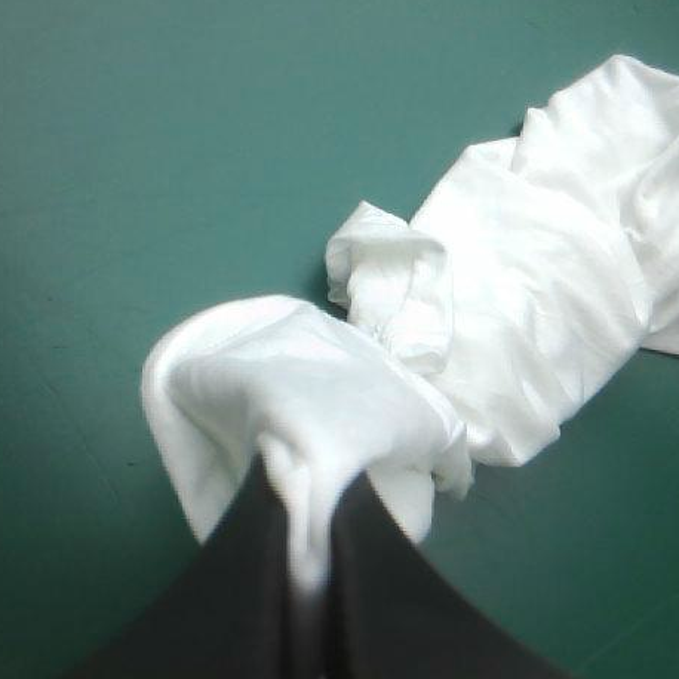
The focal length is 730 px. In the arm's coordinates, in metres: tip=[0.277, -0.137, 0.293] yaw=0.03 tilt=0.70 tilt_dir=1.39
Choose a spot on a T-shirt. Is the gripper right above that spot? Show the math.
T-shirt: at (549, 289)
Spot straight below the gripper: (230, 539)
Error right in the image ≈ 0.143 m
Error up in the image ≈ 0.105 m
Image right, in the arm's axes = (cos(yaw), sin(yaw)) = (cos(0.03), sin(0.03)) = (1.000, 0.030)
Image up, in the arm's axes = (-sin(yaw), cos(yaw)) = (-0.030, 1.000)
Move = error right * image right + error up * image up = 0.143 * (1.000, 0.030) + 0.105 * (-0.030, 1.000) = (0.140, 0.109) m
Target = tip + move = (0.277, -0.137) + (0.140, 0.109) = (0.417, -0.028) m
Distance to move = sqrt(0.140^2 + 0.109^2) = 0.177 m
Lined up (within 0.02 m)? 0.177 >= 0.02, so no
